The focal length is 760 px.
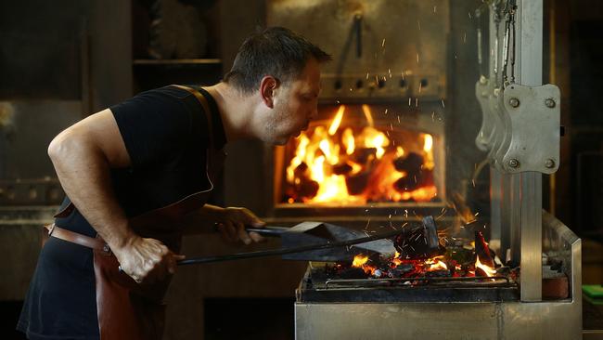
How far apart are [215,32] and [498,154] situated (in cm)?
340

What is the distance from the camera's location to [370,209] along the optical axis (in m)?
5.55

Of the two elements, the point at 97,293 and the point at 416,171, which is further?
the point at 416,171

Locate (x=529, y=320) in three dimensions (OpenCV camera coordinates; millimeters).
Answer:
(864, 572, 2896)

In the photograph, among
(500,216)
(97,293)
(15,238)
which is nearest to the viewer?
(97,293)

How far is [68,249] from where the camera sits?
2875 mm

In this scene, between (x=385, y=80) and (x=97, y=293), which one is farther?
(x=385, y=80)

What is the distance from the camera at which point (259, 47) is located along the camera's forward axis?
3061 mm

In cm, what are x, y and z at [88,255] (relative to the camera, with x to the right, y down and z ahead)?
(-80, 32, 286)

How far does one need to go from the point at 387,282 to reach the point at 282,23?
2977 mm

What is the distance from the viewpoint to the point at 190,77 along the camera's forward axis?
5883mm

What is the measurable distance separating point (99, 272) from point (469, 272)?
146 centimetres

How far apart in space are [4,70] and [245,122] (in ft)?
11.2

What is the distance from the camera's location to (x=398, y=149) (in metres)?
5.71

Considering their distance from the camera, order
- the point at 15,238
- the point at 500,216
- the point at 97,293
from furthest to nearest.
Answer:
the point at 15,238, the point at 500,216, the point at 97,293

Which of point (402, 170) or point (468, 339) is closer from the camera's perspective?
point (468, 339)

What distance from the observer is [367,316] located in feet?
9.55

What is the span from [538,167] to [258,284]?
3109 mm

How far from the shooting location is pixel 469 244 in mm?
3662

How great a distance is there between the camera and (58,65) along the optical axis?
5758 mm

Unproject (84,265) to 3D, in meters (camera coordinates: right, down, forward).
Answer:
(-0.81, 0.36, 2.86)

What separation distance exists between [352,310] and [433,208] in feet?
8.89

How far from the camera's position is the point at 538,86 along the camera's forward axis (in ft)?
9.32
